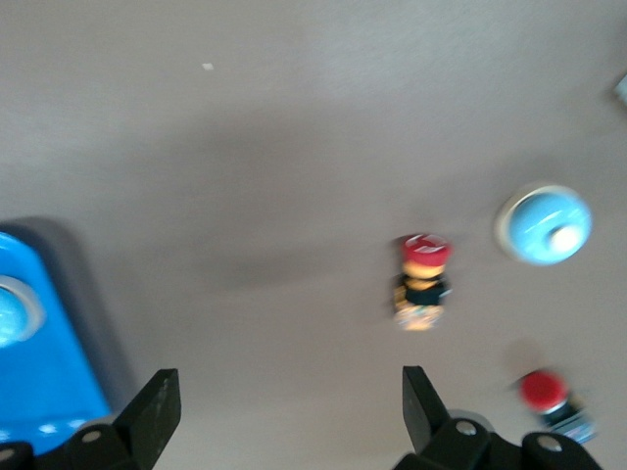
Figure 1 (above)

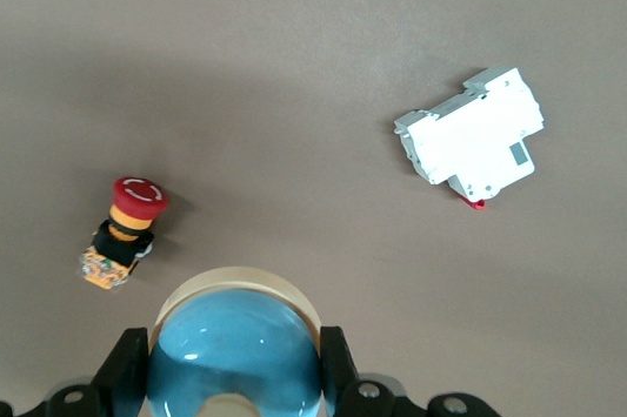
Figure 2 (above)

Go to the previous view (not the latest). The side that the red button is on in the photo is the right.
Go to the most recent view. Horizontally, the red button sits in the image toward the left.
